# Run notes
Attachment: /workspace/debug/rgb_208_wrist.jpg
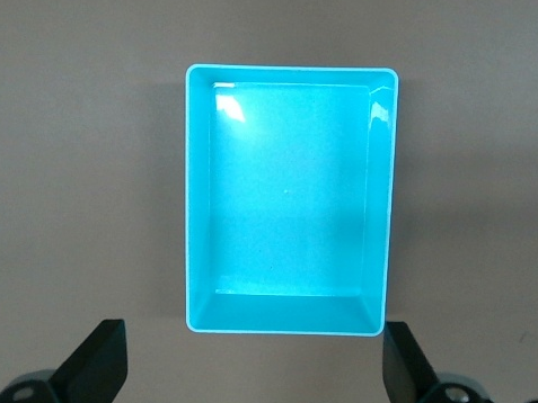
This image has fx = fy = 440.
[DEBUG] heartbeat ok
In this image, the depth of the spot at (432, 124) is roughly 593 mm.
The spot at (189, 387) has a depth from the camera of 668 mm.
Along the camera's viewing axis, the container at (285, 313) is 592 mm out.
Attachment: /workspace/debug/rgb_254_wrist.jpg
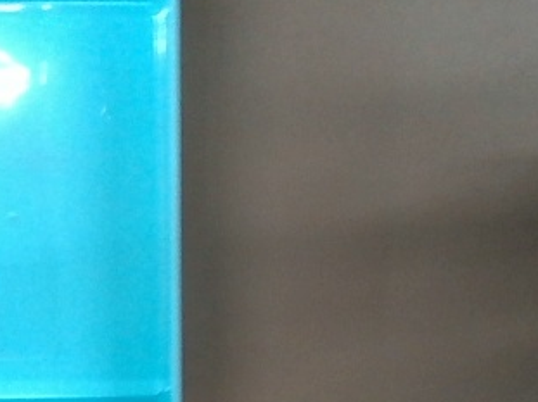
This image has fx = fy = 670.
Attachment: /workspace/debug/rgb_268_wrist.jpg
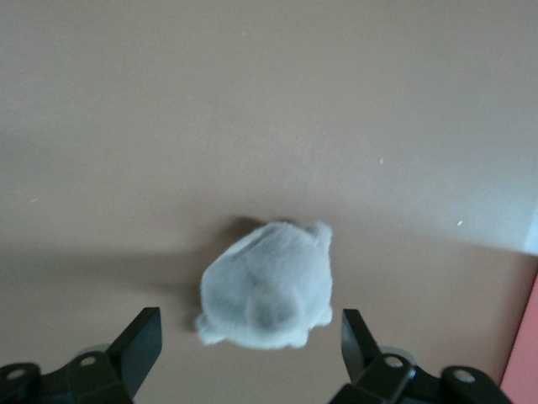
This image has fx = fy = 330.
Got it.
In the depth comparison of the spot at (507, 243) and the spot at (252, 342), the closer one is the spot at (252, 342).
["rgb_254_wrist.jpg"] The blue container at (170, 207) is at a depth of 415 mm.
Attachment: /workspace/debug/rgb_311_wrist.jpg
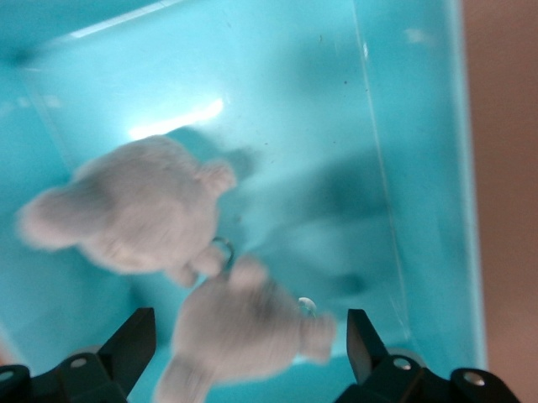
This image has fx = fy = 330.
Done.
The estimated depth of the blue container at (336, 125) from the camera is 224 mm.
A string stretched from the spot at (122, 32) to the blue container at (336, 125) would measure 152 mm.
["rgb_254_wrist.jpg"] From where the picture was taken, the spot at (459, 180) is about 532 mm away.
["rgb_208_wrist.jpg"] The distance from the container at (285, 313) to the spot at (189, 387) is 204 mm.
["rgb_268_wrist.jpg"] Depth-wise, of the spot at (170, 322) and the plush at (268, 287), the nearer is the plush at (268, 287).
